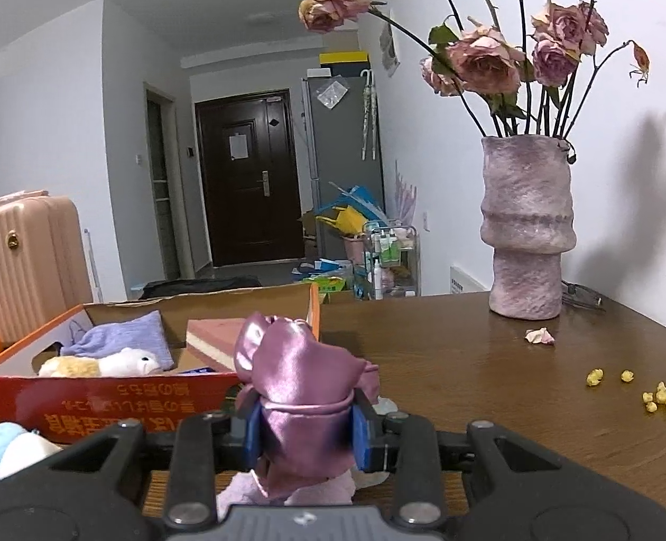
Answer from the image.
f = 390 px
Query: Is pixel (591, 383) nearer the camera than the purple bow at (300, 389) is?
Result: no
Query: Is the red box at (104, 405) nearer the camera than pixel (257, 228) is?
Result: yes
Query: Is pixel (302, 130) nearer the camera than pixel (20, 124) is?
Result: no
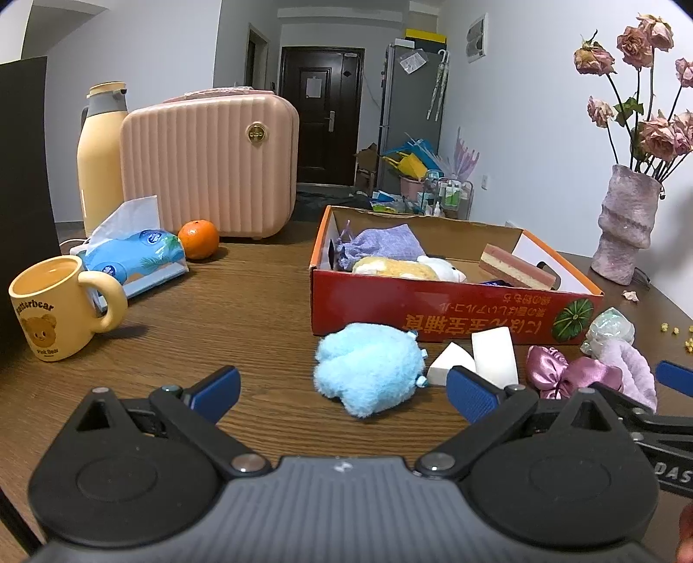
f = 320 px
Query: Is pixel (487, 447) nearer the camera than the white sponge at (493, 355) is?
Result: yes
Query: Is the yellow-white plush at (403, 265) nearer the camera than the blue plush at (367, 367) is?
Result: no
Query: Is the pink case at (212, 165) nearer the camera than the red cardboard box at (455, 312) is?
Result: no
